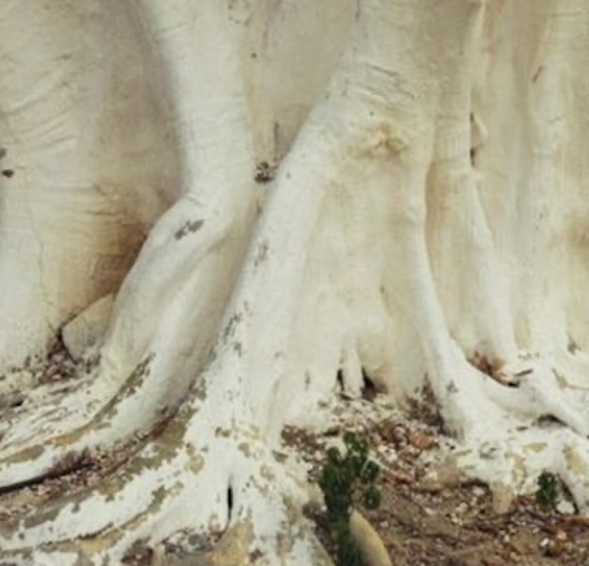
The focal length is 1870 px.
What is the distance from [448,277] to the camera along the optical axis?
5.42 meters

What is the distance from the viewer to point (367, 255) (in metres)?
5.24

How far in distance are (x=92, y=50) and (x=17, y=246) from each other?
24.4 inches

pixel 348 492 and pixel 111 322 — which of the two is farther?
pixel 111 322

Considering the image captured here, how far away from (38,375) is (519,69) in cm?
167

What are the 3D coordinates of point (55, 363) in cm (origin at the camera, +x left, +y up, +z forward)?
(71, -24, 555)

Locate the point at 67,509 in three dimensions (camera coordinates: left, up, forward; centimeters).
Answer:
(54, -54, 449)

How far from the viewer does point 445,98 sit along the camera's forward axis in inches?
203

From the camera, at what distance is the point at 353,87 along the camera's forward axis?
199 inches

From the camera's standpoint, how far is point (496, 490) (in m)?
4.86

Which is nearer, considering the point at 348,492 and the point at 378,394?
the point at 348,492

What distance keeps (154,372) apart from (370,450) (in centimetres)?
61

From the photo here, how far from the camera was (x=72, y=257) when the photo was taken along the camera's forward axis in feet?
18.3

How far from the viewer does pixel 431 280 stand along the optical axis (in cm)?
528

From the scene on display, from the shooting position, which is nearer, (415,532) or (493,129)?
(415,532)

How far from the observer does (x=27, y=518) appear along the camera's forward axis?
450 centimetres

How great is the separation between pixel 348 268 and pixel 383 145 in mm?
361

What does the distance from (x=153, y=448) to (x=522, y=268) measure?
1471 mm

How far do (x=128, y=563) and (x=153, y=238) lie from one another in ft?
3.48

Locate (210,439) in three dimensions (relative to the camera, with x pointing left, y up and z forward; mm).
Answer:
(209, -389, 4672)

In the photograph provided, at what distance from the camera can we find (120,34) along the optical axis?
541 cm
